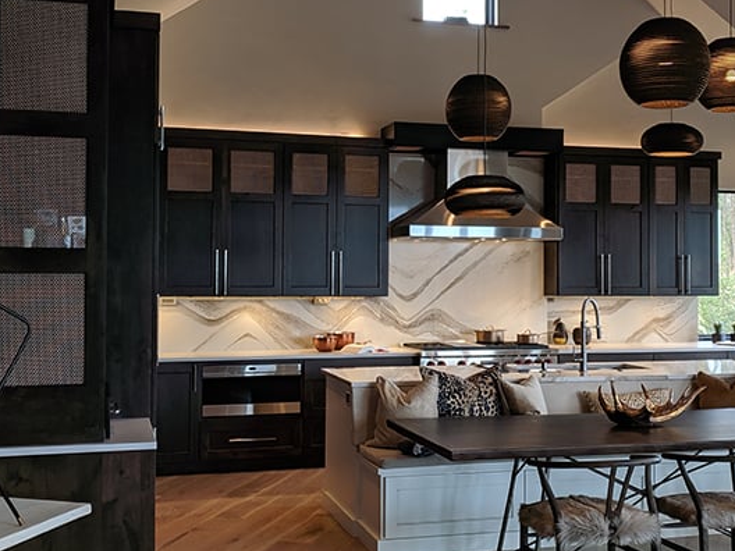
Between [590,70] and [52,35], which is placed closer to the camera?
[52,35]

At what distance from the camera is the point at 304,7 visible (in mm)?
8177

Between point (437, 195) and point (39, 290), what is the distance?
494 cm

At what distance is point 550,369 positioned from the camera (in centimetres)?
671

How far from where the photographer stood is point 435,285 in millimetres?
8551

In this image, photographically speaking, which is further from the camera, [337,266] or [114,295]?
[337,266]

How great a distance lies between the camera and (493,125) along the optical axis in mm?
4841

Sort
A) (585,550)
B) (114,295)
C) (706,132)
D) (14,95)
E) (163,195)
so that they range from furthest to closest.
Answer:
(706,132)
(163,195)
(585,550)
(114,295)
(14,95)

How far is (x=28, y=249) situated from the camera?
3644mm

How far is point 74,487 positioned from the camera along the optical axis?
364cm

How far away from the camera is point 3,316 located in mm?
3653

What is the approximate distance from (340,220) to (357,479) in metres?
2.78

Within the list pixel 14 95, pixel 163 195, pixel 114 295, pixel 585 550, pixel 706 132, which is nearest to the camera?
pixel 14 95

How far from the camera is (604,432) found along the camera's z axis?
4.51 m

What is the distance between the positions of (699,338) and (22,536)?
762 cm

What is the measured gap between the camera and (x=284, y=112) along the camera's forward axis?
814cm

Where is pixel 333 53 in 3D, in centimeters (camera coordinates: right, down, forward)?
(-28, -185, 824)

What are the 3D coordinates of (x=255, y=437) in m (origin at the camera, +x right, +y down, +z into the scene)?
(-0.83, 1.20, 7.50)

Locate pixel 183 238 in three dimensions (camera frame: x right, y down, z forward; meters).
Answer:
(-1.38, -0.28, 7.56)

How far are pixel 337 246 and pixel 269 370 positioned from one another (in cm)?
112

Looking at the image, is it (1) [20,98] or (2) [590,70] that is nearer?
(1) [20,98]

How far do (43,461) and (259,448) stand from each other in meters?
3.97

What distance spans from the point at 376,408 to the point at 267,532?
0.93m
